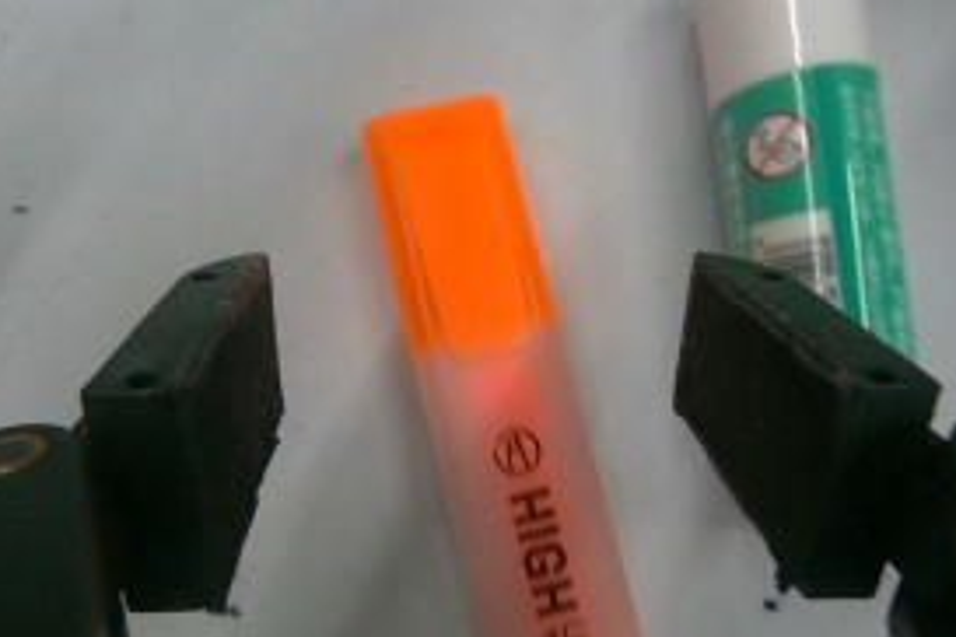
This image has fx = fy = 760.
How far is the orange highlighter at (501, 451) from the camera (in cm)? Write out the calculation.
Real span ≈ 2.4 cm
Edges: (437, 467), (584, 431)
Span in pixels = √((584 - 437)² + (467 - 431)²) = 151 px
Distance from the camera = focal length · real span / span in pixels = 760 · 2.4 / 151 = 12.1 cm
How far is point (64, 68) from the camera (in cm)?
13.2
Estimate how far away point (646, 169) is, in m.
0.136
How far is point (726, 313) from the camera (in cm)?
9.2
